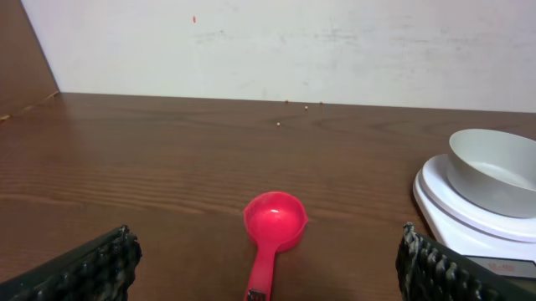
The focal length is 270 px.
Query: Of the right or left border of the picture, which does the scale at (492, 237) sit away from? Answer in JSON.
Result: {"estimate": "left"}
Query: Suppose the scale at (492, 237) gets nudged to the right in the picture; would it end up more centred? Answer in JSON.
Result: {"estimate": "no"}
